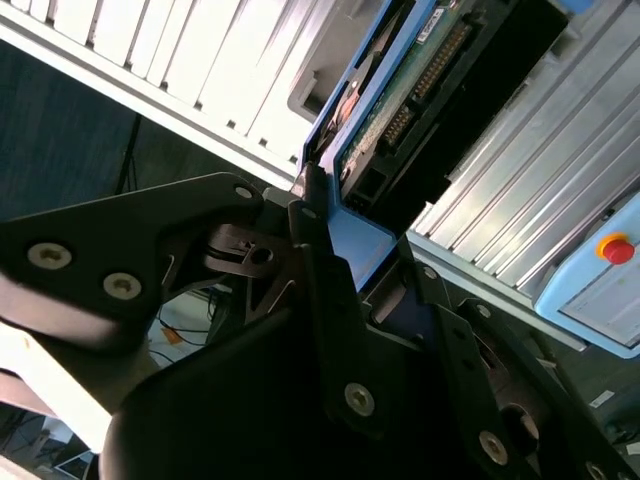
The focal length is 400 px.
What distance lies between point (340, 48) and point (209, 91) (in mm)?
146

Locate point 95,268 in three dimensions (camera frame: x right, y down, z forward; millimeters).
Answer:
(-40, 6, 71)

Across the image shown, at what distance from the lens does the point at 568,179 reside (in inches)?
18.52

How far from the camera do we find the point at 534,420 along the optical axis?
3.88 inches

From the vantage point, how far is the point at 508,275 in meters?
0.541

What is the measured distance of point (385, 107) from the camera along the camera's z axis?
5.51 inches

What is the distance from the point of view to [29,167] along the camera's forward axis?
4.348 ft

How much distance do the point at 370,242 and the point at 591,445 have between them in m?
0.080

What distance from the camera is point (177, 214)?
3.66 inches

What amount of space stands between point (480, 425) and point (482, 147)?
16.88 inches

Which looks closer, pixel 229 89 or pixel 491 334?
pixel 491 334

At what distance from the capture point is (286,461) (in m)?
0.059

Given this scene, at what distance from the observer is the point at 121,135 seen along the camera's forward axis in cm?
126.5

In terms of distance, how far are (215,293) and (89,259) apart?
1346 millimetres

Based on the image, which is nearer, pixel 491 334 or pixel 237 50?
pixel 491 334

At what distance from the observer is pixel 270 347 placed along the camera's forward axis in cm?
7.6

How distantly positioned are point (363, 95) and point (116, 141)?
4.331ft

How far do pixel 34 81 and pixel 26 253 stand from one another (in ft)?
4.788

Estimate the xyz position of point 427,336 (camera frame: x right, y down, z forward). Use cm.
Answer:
(2.8, 2.5, 10.1)

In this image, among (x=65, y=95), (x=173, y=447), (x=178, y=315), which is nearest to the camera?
(x=173, y=447)

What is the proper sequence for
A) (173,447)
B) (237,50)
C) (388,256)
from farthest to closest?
(237,50) > (388,256) > (173,447)

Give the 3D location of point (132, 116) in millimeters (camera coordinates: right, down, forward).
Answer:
(-583, -377, 1232)

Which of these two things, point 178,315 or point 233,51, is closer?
point 233,51
